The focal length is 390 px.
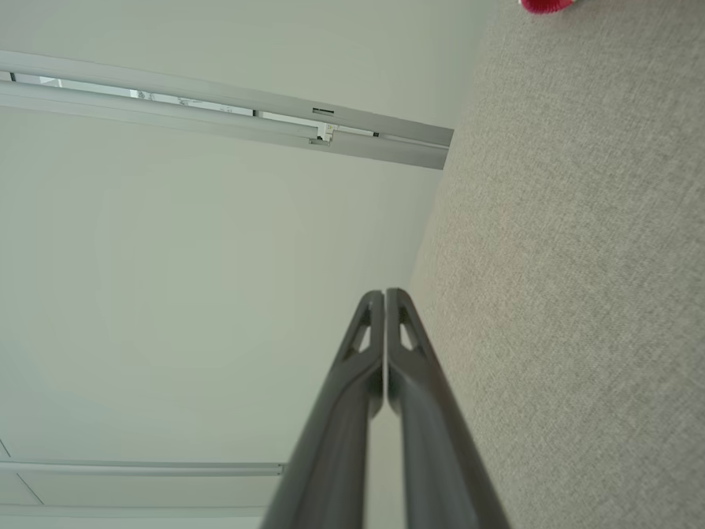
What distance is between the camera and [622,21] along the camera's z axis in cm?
17.1

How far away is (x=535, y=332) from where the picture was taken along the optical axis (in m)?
0.21

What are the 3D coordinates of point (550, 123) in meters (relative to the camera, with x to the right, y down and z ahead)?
(0.113, -0.081, 0.216)

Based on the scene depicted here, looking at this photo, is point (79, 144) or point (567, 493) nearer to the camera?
point (567, 493)

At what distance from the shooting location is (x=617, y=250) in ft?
0.53

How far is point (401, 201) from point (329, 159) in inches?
6.19

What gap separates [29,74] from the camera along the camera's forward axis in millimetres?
594

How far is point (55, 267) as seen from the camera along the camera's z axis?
79.5 centimetres

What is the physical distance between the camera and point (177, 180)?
70.8cm

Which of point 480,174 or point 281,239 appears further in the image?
point 281,239

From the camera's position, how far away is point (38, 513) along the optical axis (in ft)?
3.92

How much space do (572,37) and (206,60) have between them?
566mm

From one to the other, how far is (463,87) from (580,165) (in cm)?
52.5

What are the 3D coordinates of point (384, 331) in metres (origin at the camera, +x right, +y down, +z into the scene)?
(0.007, 0.015, 0.088)

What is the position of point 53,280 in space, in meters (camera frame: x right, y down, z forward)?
(-0.612, 0.032, 0.811)

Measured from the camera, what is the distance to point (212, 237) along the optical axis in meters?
0.77

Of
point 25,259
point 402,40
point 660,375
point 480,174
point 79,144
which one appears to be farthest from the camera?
point 25,259

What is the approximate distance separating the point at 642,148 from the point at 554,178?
0.178 ft

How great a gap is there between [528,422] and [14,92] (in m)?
0.81

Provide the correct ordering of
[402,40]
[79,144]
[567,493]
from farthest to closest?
1. [79,144]
2. [402,40]
3. [567,493]

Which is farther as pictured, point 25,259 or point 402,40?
point 25,259

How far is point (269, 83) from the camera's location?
2.081ft

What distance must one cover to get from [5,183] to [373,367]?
34.95 inches
